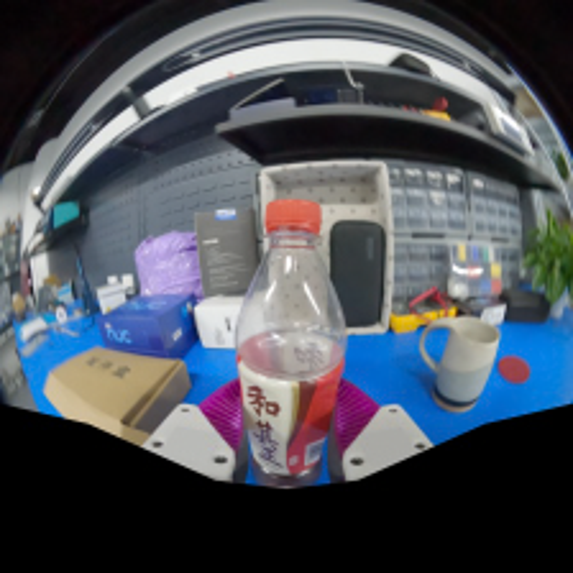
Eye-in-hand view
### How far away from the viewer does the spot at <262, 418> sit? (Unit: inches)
3.8 inches

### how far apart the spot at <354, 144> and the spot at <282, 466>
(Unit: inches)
25.4 inches

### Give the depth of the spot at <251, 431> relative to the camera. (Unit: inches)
4.2 inches

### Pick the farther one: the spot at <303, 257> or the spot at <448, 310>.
the spot at <448, 310>

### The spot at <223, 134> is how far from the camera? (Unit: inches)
14.1 inches

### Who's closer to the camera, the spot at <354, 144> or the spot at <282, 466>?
the spot at <282, 466>

